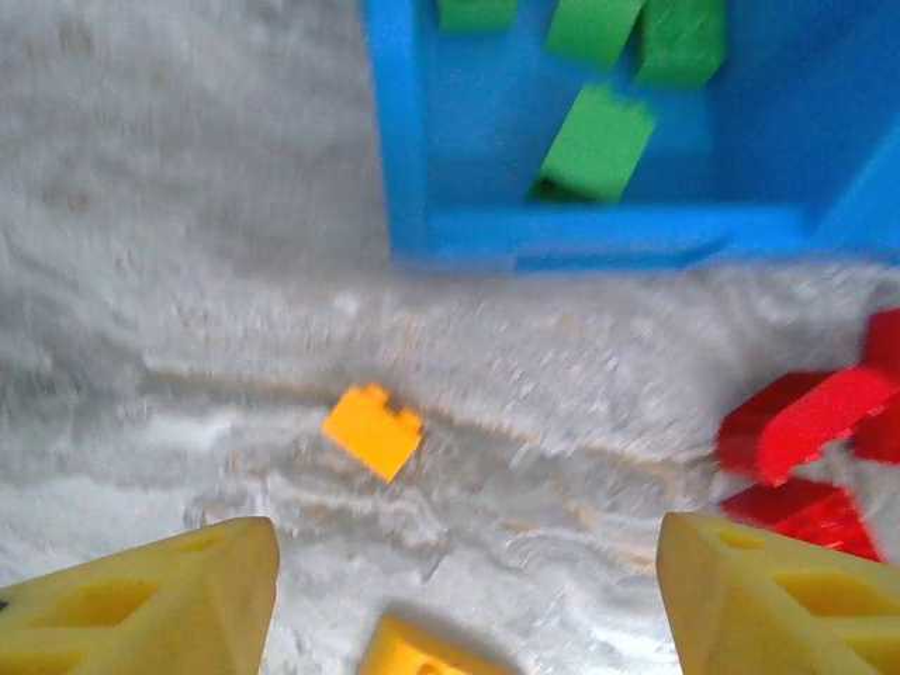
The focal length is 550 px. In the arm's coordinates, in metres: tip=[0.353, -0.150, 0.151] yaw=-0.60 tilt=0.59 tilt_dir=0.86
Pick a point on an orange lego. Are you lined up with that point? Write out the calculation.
Orange lego: at (380, 436)
Going straight down, the gripper lands at: (442, 470)
Gap right in the picture ≈ -0.022 m
Gap up in the picture ≈ 0.015 m
Picture right, in the arm's axes = (cos(yaw), sin(yaw)) = (cos(-0.60), sin(-0.60)) = (0.825, -0.565)
Picture up, in the arm's axes = (-sin(yaw), cos(yaw)) = (0.565, 0.825)
Move = gap right · picture right + gap up · picture up = -0.022 · (0.825, -0.565) + 0.015 · (0.565, 0.825) = (-0.010, 0.025) m
Target = tip + move = (0.353, -0.150) + (-0.010, 0.025) = (0.343, -0.125) m
Length of the move = √((-0.010)² + 0.025²) = 0.027 m
Lined up (within 0.02 m)? 0.027 ≥ 0.02, so no
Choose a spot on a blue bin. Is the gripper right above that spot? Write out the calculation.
Blue bin: at (774, 162)
Going straight down, the gripper lands at: (442, 470)
Gap right in the picture ≈ 0.120 m
Gap up in the picture ≈ 0.113 m
Picture right, in the arm's axes = (cos(yaw), sin(yaw)) = (cos(-0.60), sin(-0.60)) = (0.825, -0.565)
Picture up, in the arm's axes = (-sin(yaw), cos(yaw)) = (0.565, 0.825)
Move = gap right · picture right + gap up · picture up = 0.120 · (0.825, -0.565) + 0.113 · (0.565, 0.825) = (0.163, 0.025) m
Target = tip + move = (0.353, -0.150) + (0.163, 0.025) = (0.516, -0.125) m
Length of the move = √(0.163² + 0.025²) = 0.165 m
Lined up (within 0.02 m)? 0.165 ≥ 0.02, so no
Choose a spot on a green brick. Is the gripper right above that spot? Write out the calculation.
Green brick: at (682, 31)
Going straight down, the gripper lands at: (442, 470)
Gap right in the picture ≈ 0.098 m
Gap up in the picture ≈ 0.177 m
Picture right, in the arm's axes = (cos(yaw), sin(yaw)) = (cos(-0.60), sin(-0.60)) = (0.825, -0.565)
Picture up, in the arm's axes = (-sin(yaw), cos(yaw)) = (0.565, 0.825)
Move = gap right · picture right + gap up · picture up = 0.098 · (0.825, -0.565) + 0.177 · (0.565, 0.825) = (0.181, 0.091) m
Target = tip + move = (0.353, -0.150) + (0.181, 0.091) = (0.534, -0.059) m
Length of the move = √(0.181² + 0.091²) = 0.203 m
Lined up (within 0.02 m)? 0.203 ≥ 0.02, so no
